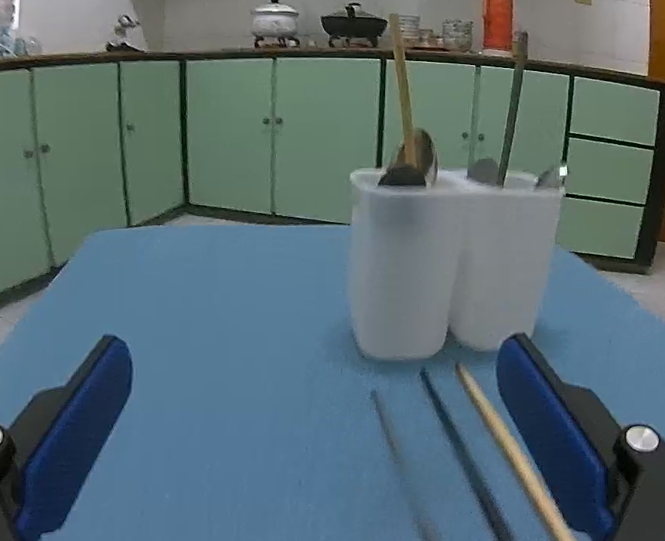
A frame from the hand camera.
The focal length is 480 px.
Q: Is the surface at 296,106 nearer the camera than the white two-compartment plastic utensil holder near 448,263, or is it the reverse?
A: the white two-compartment plastic utensil holder near 448,263
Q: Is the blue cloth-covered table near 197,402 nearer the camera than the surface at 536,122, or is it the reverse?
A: the blue cloth-covered table near 197,402
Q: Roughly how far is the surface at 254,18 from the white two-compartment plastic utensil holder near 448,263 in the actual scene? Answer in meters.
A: 2.066 meters
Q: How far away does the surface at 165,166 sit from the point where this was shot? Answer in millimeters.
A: 2033 millimeters
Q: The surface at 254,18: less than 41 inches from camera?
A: no
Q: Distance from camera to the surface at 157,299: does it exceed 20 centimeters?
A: yes
